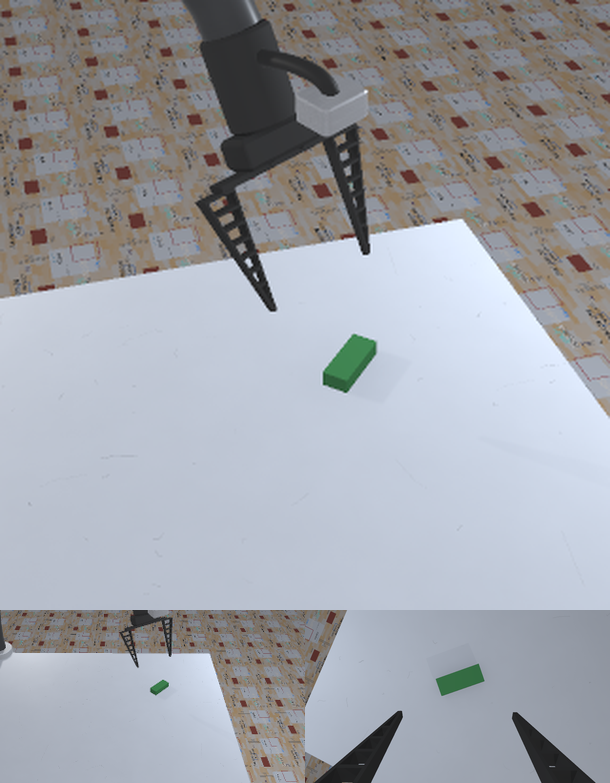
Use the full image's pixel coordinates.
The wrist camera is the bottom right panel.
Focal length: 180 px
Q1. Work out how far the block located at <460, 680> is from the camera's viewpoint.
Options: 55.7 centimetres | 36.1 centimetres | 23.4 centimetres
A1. 23.4 centimetres

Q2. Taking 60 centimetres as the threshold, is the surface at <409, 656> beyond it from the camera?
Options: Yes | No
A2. No

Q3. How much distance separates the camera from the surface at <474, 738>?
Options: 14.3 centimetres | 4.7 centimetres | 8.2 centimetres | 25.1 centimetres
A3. 25.1 centimetres

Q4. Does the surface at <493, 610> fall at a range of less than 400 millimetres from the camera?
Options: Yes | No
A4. Yes

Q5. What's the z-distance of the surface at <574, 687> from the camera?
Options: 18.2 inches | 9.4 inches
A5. 9.4 inches

